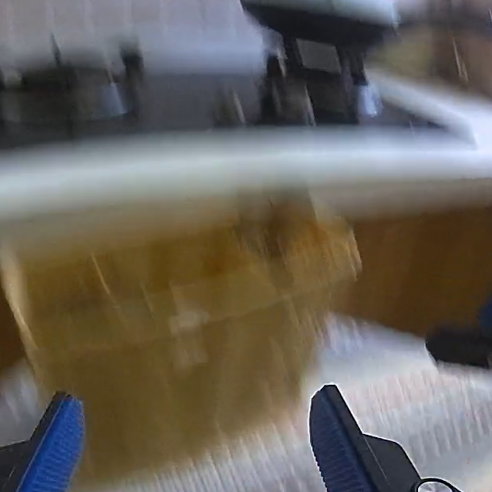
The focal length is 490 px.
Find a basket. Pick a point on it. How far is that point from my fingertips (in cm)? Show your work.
Where the fingertips would meet: at (198, 407), depth: about 13.1 cm
Basket: at (183, 342), depth: about 22.9 cm
Forward = object depth - fingertip depth = 22.9 - 13.1 = 9.8 cm
Right of the fingertips: about -0.7 cm
Down from the fingertips: about -0.5 cm
Straight-line distance = sqrt(forward^2 + right^2 + down^2) = sqrt(9.8^2 + (-0.7)^2 + (-0.5)^2) = 9.8 cm
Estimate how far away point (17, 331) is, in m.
0.429
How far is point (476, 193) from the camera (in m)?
0.575
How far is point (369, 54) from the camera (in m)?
0.655
